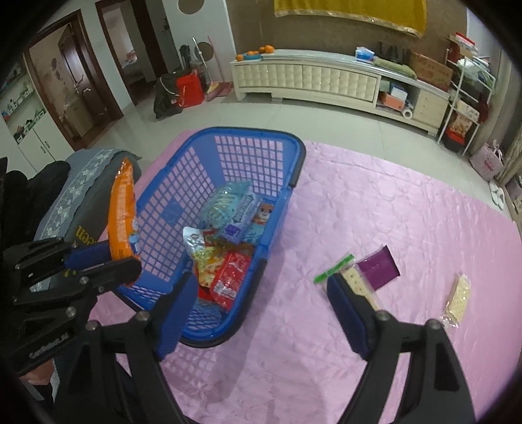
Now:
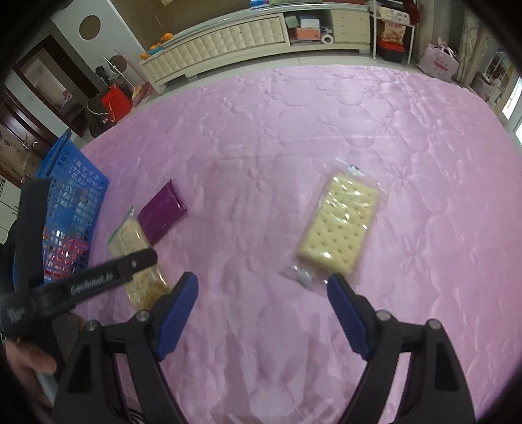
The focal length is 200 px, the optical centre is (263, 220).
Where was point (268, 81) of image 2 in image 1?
[424, 183]
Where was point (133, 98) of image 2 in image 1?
[208, 93]
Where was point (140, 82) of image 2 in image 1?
[219, 79]
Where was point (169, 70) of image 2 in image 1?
[258, 82]
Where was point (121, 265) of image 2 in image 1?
on the gripper
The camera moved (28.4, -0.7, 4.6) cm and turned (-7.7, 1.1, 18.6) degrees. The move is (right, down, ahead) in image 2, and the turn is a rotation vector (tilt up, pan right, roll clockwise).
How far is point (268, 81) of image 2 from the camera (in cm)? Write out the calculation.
Same point in image 1: (424, 183)
Lens distortion: too large to triangulate
Depth ≈ 26.1 cm
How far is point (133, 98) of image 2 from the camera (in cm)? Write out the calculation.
Same point in image 1: (208, 93)
Lens distortion: too large to triangulate
Depth ≈ 128.4 cm
